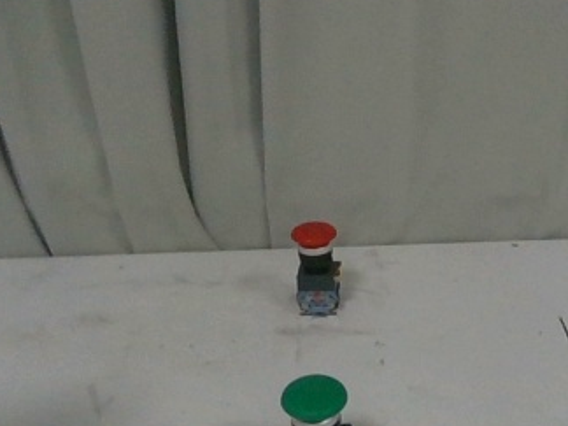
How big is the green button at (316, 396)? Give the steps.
Actual size ≈ 3.7 cm
Edges: (284, 411), (342, 386)
Apparent size = sqrt((342 - 284)^2 + (411 - 386)^2) = 63 px
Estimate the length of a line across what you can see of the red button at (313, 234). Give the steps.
Actual size ≈ 3.7 cm
Edges: (291, 234), (335, 234)
Apparent size = 335 - 291 = 44 px
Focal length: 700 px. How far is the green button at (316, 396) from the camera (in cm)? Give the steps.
Depth = focal length * actual size / apparent size = 700 * 3.7 / 63 = 41.1 cm
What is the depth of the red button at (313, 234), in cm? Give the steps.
Depth = focal length * actual size / apparent size = 700 * 3.7 / 44 = 58.9 cm
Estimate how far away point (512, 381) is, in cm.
53.0
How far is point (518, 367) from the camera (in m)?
0.544
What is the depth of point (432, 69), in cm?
60.4
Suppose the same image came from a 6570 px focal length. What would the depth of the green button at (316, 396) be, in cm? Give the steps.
Depth = focal length * actual size / apparent size = 6570 * 3.7 / 63 = 385.9 cm
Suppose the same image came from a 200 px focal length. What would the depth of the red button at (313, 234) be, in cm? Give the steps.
Depth = focal length * actual size / apparent size = 200 * 3.7 / 44 = 16.8 cm
